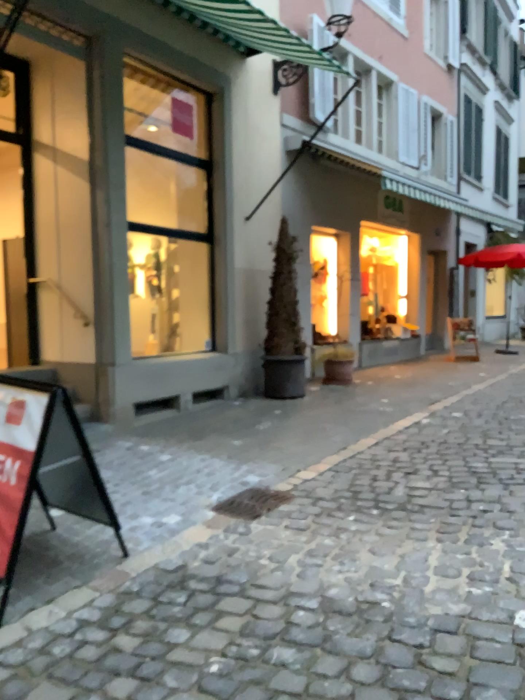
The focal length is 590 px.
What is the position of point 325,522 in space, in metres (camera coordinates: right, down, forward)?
(0.38, 1.07, 3.49)

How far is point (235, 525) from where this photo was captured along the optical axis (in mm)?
3484

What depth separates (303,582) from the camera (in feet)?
8.97

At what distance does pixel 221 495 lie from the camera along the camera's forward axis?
3967 millimetres

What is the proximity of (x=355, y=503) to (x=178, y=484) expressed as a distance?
126cm

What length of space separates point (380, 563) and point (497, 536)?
71cm

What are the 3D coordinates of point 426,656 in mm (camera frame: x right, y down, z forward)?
(583, 1109, 2080)

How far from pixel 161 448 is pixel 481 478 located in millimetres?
2539

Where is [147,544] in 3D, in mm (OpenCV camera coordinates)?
(-628, 1115, 3254)

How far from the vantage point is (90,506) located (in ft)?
11.5

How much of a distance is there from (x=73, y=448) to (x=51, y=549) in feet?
2.95

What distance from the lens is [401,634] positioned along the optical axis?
2.23m

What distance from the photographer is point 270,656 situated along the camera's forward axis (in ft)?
7.09

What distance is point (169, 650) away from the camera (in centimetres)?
227

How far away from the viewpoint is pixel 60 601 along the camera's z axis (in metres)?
2.71

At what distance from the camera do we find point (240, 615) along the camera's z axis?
248 cm
